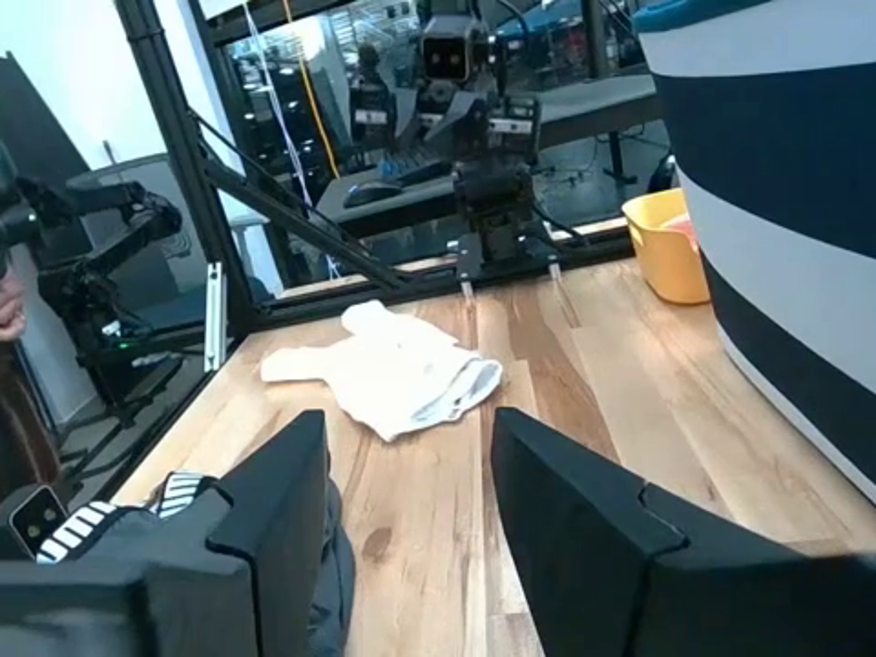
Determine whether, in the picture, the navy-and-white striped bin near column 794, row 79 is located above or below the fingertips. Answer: above
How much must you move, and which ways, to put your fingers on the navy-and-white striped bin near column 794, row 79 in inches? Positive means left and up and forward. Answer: [-5.3, +2.6, +4.7]
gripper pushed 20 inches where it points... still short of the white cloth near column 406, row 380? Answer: no
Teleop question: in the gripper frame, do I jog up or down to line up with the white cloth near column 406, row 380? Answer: down
